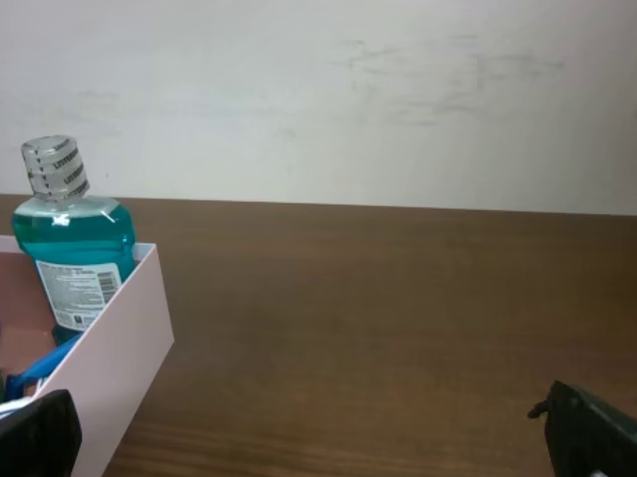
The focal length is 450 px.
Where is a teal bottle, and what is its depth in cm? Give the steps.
Position in the image: (74, 231)
Endpoints: (23, 250), (127, 211)
Size in pixels = sqrt((127 - 23)^2 + (250 - 211)^2) = 111 px
Actual size ≈ 7.4 cm
Distance from the camera = focal length * actual size / size in pixels = 450 * 7.4 / 111 = 30.0 cm
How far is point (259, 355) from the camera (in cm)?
36.0
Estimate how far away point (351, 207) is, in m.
0.614
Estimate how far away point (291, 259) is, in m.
0.493
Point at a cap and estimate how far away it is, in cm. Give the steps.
Position in the image: (53, 162)
Endpoints: (47, 137), (63, 199)
Size in pixels = sqrt((63 - 47)^2 + (199 - 137)^2) = 64 px
Actual size ≈ 3.8 cm
Distance from the camera = focal length * actual size / size in pixels = 450 * 3.8 / 64 = 26.7 cm
